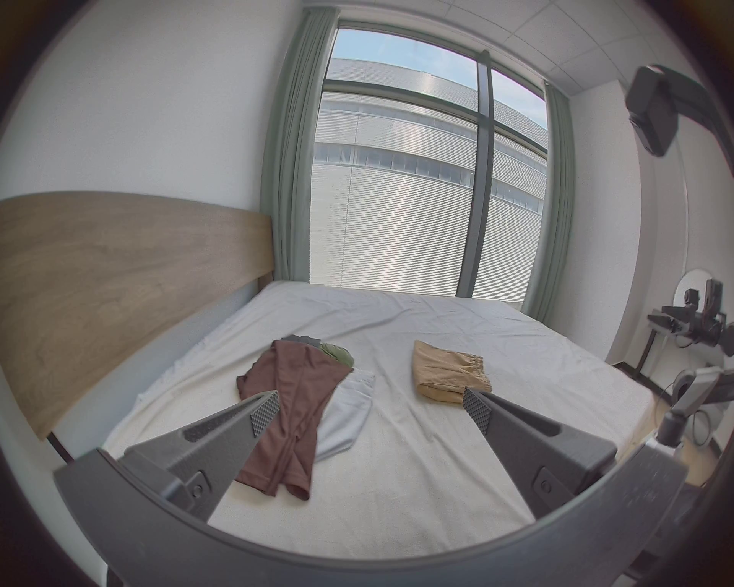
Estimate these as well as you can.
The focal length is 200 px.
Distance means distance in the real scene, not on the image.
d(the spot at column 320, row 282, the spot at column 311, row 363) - 42.6 in.
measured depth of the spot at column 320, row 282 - 60.7 in.
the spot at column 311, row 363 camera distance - 20.5 in.
